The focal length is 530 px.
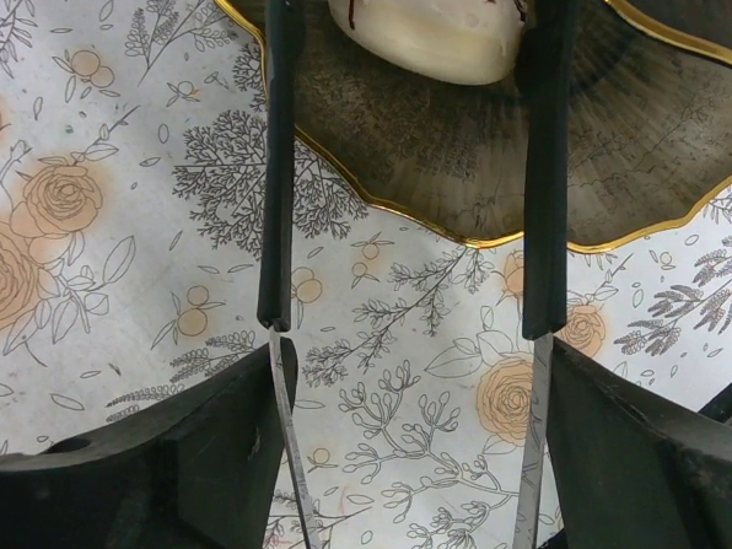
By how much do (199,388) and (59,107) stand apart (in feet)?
0.521

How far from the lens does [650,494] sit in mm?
72

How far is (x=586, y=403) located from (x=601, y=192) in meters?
0.133

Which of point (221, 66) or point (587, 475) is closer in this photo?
point (587, 475)

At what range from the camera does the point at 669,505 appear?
66 mm

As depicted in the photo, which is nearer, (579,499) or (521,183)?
(579,499)

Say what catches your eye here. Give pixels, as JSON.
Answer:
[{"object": "white pastry", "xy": [428, 26]}]

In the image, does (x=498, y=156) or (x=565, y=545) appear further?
(x=565, y=545)

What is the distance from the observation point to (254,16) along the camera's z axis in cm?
18.6

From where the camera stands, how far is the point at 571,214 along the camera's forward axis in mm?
202

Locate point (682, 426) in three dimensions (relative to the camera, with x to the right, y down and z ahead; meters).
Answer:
(0.050, 0.024, 0.078)

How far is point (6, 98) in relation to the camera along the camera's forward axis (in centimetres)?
21.2

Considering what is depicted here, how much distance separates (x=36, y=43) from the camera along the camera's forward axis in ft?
0.696

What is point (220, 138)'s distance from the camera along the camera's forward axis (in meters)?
0.219

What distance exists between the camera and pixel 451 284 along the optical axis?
0.228 m

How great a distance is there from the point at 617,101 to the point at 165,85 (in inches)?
7.39

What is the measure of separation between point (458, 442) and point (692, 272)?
138 millimetres

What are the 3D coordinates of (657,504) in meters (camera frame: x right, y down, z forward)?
(0.041, 0.032, 0.070)
